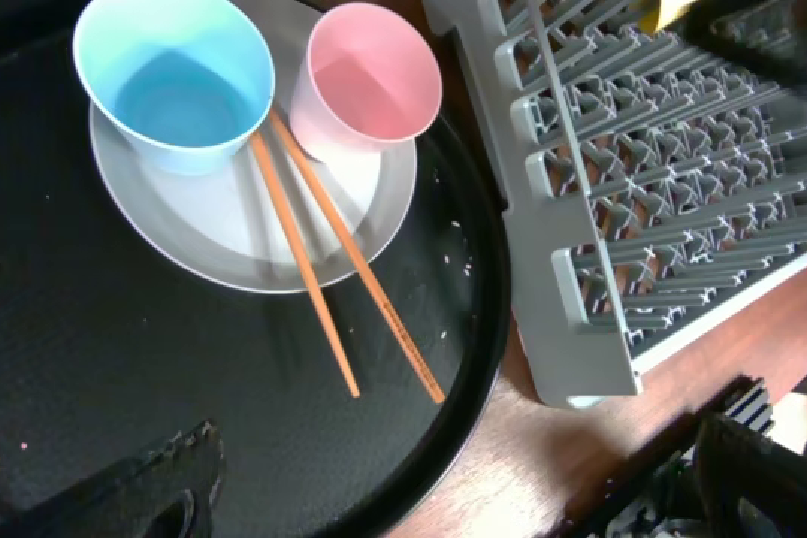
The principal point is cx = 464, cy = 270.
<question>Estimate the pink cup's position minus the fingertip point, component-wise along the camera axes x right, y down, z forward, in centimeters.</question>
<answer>-6.2, -14.8, 22.5</answer>
